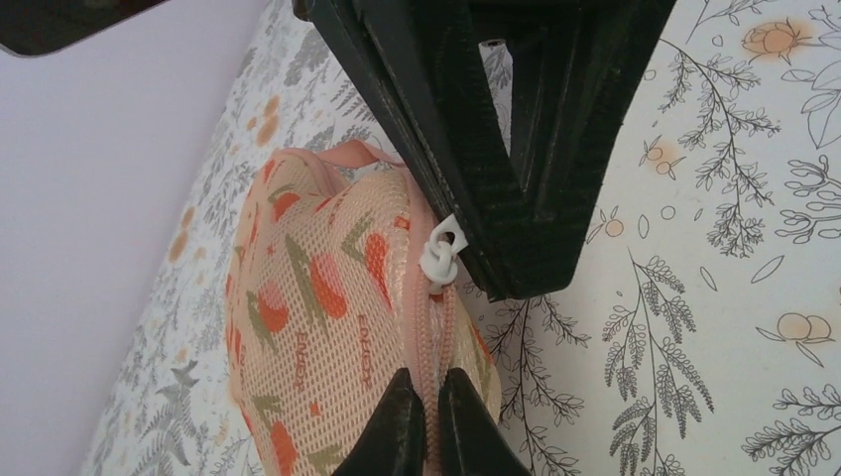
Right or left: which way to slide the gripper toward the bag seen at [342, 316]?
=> left
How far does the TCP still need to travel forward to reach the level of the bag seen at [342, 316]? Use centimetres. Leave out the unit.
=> 4.5
